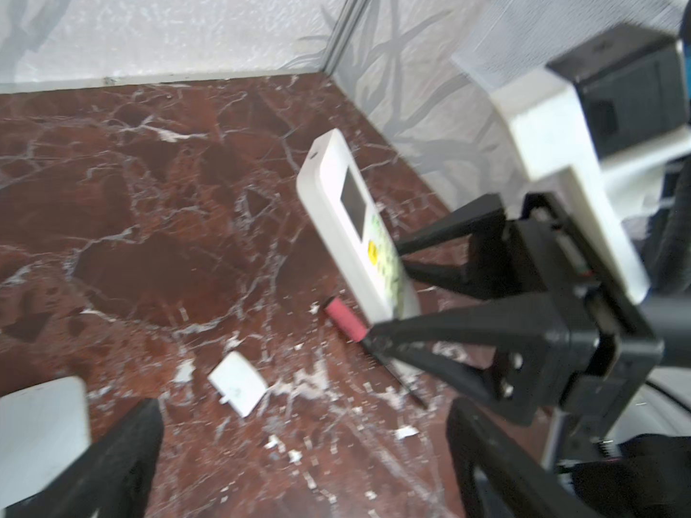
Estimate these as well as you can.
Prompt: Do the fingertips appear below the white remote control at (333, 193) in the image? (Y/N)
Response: Y

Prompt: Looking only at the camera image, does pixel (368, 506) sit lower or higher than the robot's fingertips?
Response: lower

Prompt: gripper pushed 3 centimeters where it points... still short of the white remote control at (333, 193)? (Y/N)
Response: Y

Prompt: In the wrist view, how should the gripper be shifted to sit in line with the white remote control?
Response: right 1.4 centimeters, then up 4.0 centimeters

